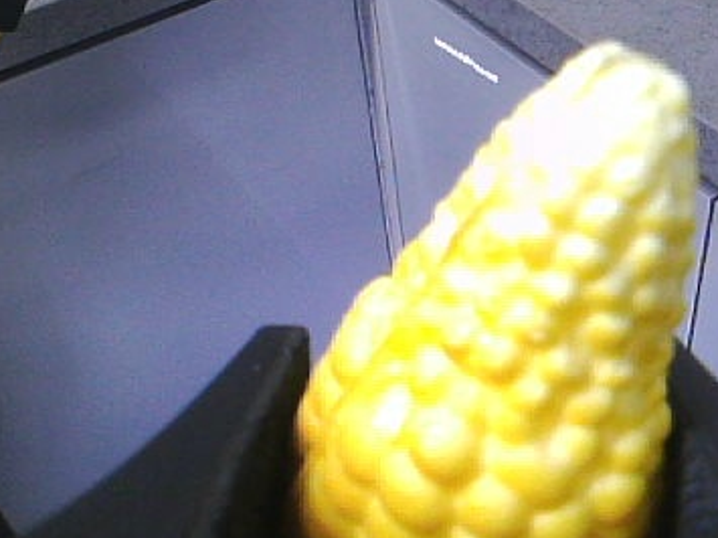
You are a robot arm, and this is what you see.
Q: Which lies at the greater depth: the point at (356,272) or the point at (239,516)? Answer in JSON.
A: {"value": "point at (356,272)"}
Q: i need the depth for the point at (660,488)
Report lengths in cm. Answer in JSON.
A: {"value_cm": 9.4}
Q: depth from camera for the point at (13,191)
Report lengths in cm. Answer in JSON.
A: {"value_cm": 84.2}
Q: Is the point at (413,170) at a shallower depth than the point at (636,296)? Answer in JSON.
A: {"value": false}
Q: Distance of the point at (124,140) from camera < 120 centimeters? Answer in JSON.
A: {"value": true}
